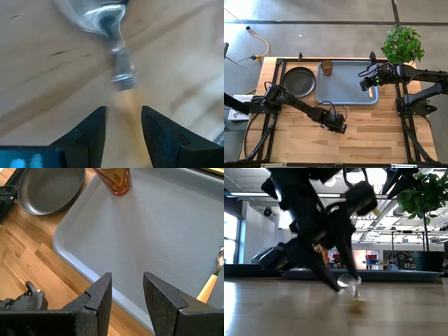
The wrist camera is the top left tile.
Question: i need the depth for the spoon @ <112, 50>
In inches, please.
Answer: 4.0

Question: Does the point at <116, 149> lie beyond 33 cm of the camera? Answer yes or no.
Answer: no

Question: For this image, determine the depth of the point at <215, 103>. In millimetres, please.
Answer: 219

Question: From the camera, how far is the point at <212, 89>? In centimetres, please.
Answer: 19.8

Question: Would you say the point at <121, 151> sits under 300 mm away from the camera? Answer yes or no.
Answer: yes

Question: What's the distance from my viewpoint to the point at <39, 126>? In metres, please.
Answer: 0.092

